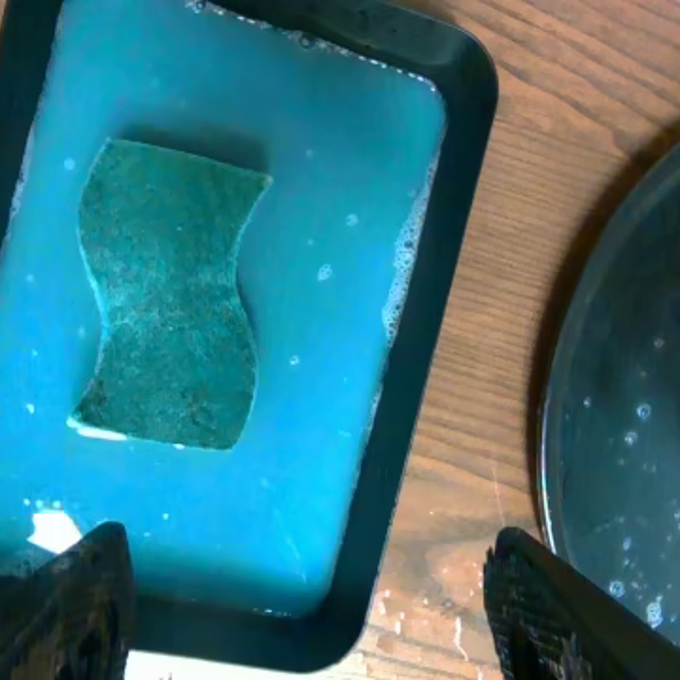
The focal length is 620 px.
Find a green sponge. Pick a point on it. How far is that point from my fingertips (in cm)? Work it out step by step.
Where the fingertips would meet: at (305, 558), depth ≈ 9.5 cm
Green sponge: at (169, 199), depth ≈ 23.8 cm
Ahead = object depth - fingertip depth = 23.8 - 9.5 = 14.3 cm
Right of the fingertips ≈ -5.5 cm
Down from the fingertips ≈ -8.9 cm
Distance = √(ahead² + right² + down²) = √(14.3² + (-5.5)² + (-8.9)²) = 17.7 cm
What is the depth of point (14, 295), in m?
0.252
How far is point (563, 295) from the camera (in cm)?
30.6
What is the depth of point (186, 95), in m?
0.260
